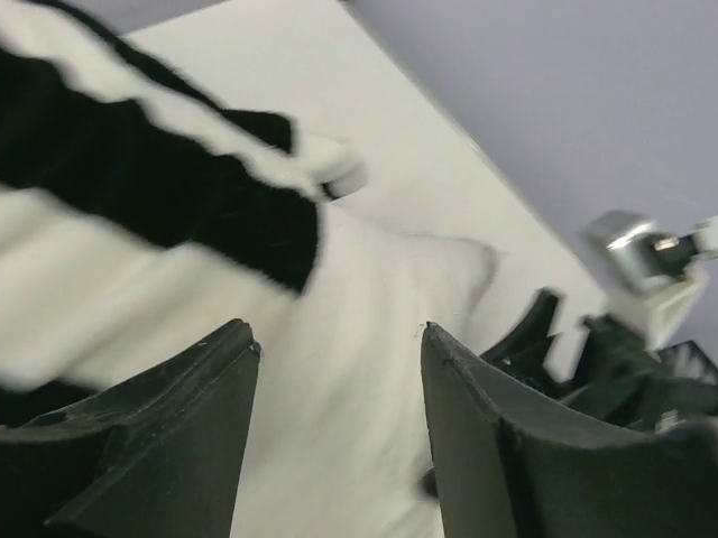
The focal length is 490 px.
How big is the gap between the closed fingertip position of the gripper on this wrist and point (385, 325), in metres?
0.094

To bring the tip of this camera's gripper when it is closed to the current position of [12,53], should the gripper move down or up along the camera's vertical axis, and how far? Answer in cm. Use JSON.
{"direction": "up", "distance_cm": 9.9}

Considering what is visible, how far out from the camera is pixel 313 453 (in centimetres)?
20.9

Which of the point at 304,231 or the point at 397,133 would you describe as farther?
the point at 397,133

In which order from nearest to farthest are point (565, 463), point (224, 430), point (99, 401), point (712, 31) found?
point (565, 463)
point (99, 401)
point (224, 430)
point (712, 31)

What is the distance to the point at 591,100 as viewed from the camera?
22.83 inches

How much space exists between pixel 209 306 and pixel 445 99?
1.944 ft

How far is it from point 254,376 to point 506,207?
54.2 centimetres

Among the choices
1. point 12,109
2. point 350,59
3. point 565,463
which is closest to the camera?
point 565,463

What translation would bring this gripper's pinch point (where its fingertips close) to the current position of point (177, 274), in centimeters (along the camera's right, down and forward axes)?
(-6.3, -1.7, 3.9)

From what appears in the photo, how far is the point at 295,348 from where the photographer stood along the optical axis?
206 mm

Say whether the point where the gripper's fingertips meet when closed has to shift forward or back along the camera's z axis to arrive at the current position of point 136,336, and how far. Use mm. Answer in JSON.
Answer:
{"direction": "forward", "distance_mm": 31}

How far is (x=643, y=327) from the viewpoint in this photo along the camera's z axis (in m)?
0.245

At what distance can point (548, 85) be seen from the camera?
60.1cm

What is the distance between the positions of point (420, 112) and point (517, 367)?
16.16 inches

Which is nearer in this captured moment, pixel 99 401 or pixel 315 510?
pixel 99 401

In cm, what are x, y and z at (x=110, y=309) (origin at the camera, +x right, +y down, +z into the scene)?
(-9.0, 1.5, 17.4)

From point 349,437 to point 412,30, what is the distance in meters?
0.609

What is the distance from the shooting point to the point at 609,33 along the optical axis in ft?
1.743

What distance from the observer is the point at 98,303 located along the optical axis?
173mm

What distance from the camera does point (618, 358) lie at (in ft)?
0.748

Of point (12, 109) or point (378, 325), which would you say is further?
point (378, 325)

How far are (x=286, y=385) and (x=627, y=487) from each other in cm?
17.1

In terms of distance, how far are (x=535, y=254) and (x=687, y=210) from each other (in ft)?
0.596

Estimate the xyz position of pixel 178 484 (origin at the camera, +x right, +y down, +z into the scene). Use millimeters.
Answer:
(-33, 39, 86)

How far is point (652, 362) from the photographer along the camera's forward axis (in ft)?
0.719

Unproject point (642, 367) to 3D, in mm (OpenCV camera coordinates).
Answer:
(125, 43, 214)
